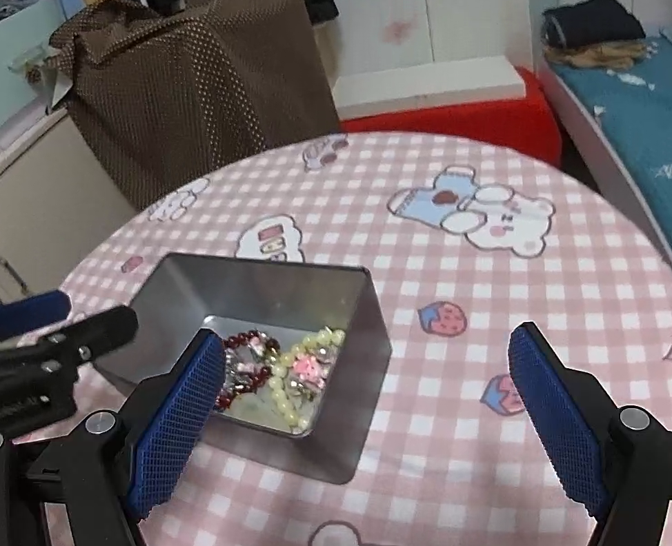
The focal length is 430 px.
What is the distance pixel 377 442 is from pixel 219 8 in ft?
2.904

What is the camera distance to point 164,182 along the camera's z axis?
102.5 cm

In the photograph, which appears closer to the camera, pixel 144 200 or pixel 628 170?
pixel 628 170

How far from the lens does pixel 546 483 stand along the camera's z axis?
174 mm

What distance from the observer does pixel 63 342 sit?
0.142 metres

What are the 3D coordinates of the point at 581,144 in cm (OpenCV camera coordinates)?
(68.2, -34.5, 100.7)

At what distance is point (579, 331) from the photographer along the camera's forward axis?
22.5 centimetres

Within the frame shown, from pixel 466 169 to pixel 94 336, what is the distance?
12.67 inches

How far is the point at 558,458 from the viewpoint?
8.3 cm

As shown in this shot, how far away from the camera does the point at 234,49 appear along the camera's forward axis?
78.5 centimetres

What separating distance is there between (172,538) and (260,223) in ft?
0.899

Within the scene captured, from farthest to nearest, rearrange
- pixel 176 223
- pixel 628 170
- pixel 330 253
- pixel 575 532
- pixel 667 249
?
pixel 628 170
pixel 667 249
pixel 176 223
pixel 330 253
pixel 575 532

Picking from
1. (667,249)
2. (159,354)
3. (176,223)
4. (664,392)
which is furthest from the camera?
(667,249)

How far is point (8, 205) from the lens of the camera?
0.707 metres

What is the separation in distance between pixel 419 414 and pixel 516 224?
0.166 meters

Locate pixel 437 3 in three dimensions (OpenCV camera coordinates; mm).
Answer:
(347, -934, 1240)

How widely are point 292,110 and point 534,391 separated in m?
1.020

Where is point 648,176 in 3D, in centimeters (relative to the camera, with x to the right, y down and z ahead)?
(63.0, -17.9, 67.8)

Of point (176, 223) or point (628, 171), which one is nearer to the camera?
point (176, 223)

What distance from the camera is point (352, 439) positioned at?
0.198 meters

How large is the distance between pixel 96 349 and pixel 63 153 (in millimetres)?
955

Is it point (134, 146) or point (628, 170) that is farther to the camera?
point (134, 146)

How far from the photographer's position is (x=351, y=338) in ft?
0.623
